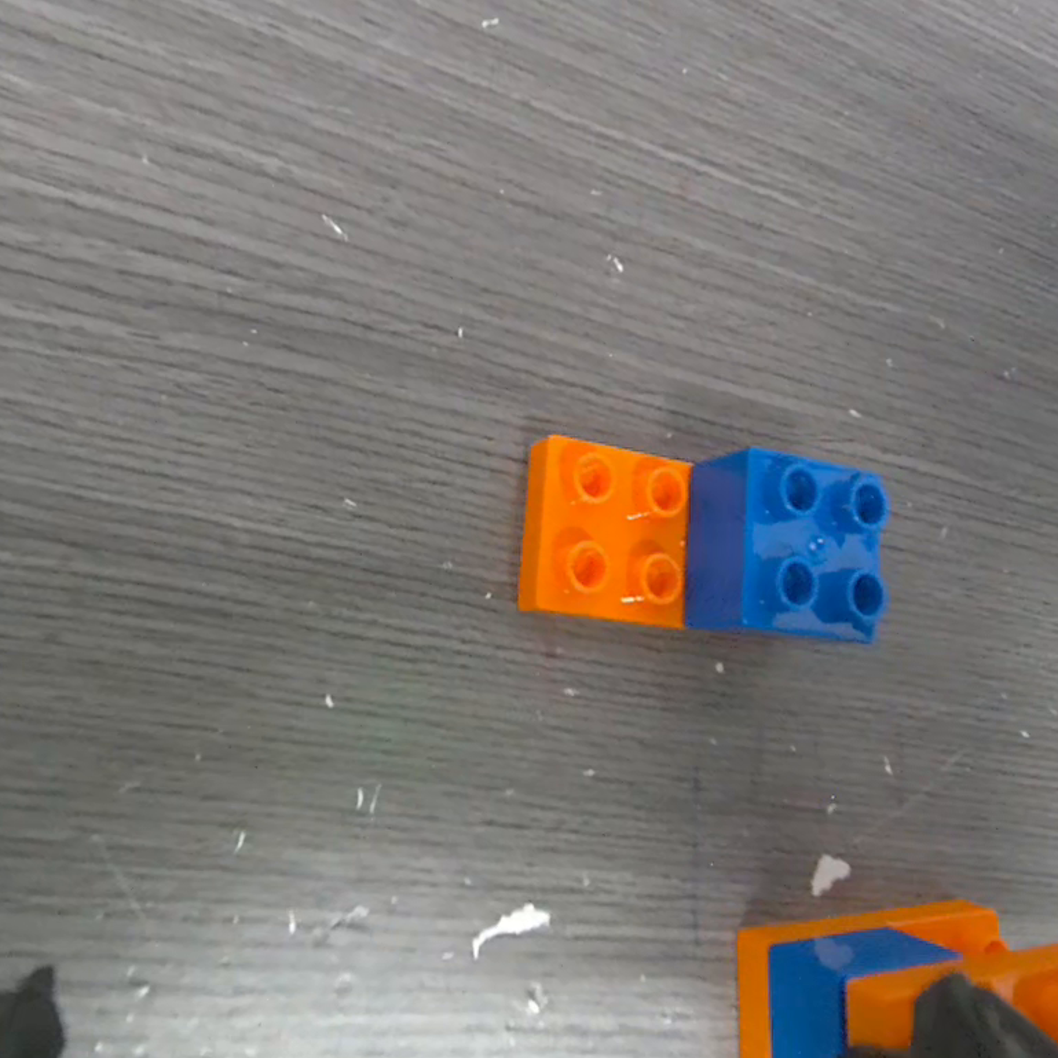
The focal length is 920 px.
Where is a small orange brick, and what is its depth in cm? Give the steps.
Position in the image: (606, 501)
Endpoints: (599, 616), (614, 449)
Span in the image = sqrt((614 - 599)**2 + (616 - 449)**2) = 168 px
True span ~ 3.1 cm
Distance = focal length * true span / span in the image = 920 * 3.1 / 168 = 17.0 cm
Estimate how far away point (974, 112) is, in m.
0.249
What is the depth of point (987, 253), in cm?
24.4
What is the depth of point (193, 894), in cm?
15.4
